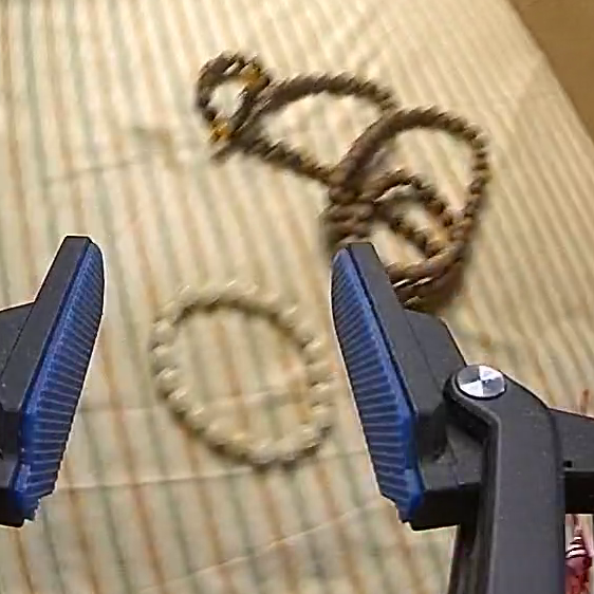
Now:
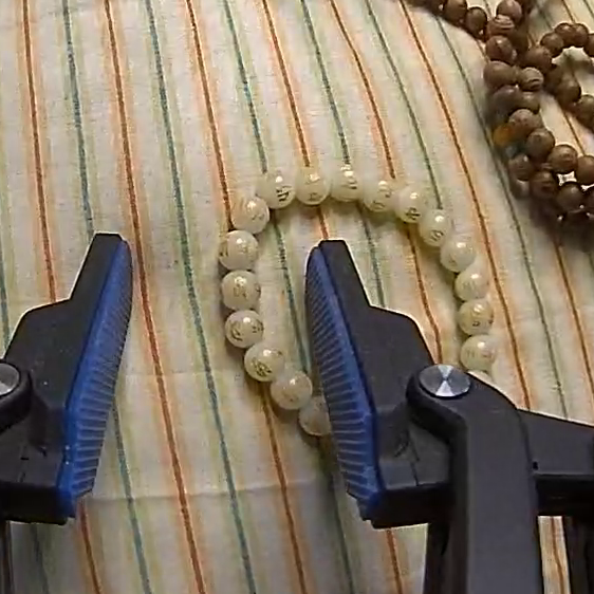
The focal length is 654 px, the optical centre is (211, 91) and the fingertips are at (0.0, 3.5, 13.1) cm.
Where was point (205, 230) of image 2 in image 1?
[141, 321]
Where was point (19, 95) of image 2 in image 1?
[18, 240]
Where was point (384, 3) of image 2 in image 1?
[258, 168]
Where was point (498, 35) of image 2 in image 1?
[336, 186]
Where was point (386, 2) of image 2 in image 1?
[260, 167]
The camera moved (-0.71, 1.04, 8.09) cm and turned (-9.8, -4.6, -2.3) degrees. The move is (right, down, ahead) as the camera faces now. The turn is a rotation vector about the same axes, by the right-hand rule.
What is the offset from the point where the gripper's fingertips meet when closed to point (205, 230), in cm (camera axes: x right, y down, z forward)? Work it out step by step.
Match in image 1: (141, 321)
Lens distortion: too large to triangulate
Estimated depth ≈ 12.7 cm
Right of the camera = (x - centre x) × depth / focal length = (205 - 211) × 12.7 / 654 = -0.1 cm
Down from the camera = (y - centre y) × depth / focal length = (230 - 91) × 12.7 / 654 = 2.7 cm
From the fingertips = (right, down, depth) - fingertips = (-0.1, 2.7, 12.7) - (0.0, 3.5, 13.1) = (-0.1, -0.8, -0.4) cm
Would the fingertips close on that exact spot? yes
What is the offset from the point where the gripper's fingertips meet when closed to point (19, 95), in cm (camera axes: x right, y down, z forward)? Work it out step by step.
Match in image 1: (18, 240)
Lens distortion: too large to triangulate
Estimated depth ≈ 13.6 cm
Right of the camera = (x - centre x) × depth / focal length = (19 - 211) × 13.6 / 654 = -4.0 cm
Down from the camera = (y - centre y) × depth / focal length = (95 - 91) × 13.6 / 654 = 0.1 cm
From the fingertips = (right, down, depth) - fingertips = (-4.0, 0.1, 13.6) - (0.0, 3.5, 13.1) = (-4.0, -3.4, 0.5) cm
Would the fingertips close on that exact spot? no
